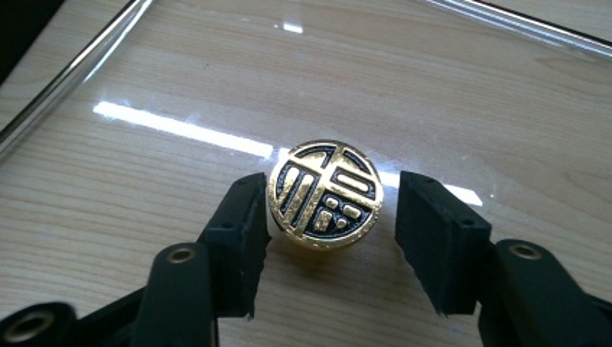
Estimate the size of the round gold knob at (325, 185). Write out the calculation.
True size ~ 3.3 cm
Edge pixels: (325, 140), (325, 249)
Apparent size = 249 - 140 = 109 px
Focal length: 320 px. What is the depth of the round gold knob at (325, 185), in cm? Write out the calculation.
Distance from the camera = focal length * true size / apparent size = 320 * 3.3 / 109 = 9.7 cm
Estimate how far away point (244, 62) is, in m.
0.14
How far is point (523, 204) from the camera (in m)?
0.12
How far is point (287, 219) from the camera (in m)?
0.09
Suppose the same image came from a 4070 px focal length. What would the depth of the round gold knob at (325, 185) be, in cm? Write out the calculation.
Distance from the camera = focal length * true size / apparent size = 4070 * 3.3 / 109 = 123.2 cm
